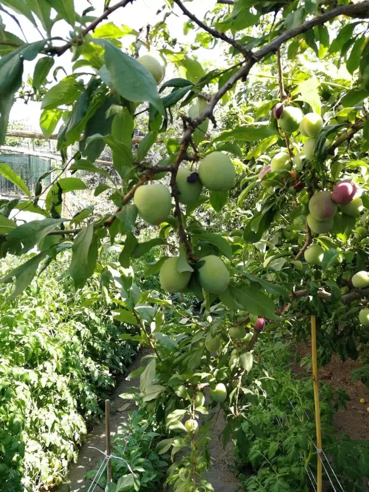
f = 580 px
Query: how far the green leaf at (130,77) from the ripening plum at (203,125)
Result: 218 mm.
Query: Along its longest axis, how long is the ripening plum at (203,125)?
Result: 54 mm.
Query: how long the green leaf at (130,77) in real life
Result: 79 mm.
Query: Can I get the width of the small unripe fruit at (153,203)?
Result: 40 mm.
